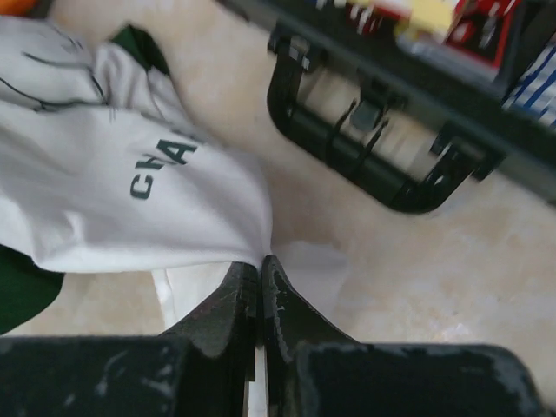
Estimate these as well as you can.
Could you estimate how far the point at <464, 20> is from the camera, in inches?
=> Looks like 8 in.
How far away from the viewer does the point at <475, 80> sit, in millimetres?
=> About 202 mm from the camera.
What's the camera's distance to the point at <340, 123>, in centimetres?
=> Around 25 cm.
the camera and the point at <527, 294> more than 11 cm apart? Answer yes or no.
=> Yes.
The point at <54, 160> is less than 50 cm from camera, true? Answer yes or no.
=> Yes.
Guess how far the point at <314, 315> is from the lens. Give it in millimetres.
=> About 87 mm.
